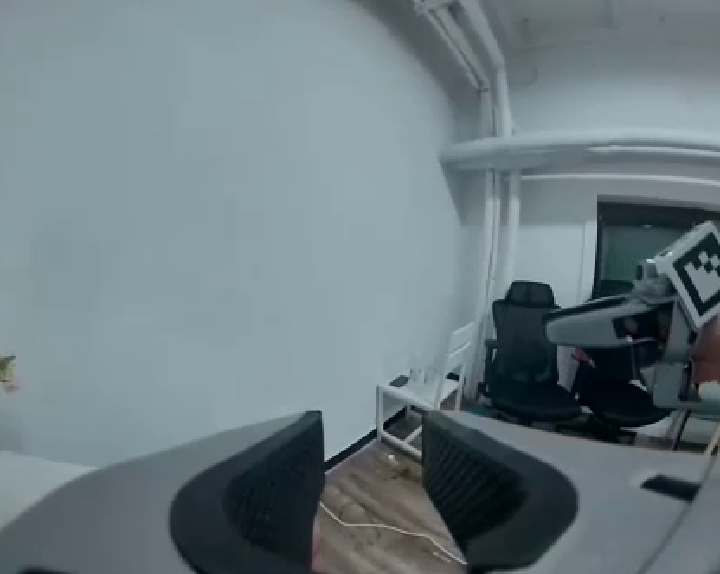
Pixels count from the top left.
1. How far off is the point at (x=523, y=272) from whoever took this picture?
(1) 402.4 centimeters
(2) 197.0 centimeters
(2)
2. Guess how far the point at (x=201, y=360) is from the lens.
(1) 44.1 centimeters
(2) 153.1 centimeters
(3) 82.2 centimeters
(3)
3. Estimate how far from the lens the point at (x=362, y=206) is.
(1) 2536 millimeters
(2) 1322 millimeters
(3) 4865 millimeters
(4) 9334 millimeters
(2)
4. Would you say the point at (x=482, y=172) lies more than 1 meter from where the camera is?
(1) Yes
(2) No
(1)
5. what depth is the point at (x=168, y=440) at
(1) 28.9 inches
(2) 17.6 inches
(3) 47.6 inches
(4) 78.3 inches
(1)
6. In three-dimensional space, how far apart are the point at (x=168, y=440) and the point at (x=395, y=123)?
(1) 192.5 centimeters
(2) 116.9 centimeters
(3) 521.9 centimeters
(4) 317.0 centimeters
(1)
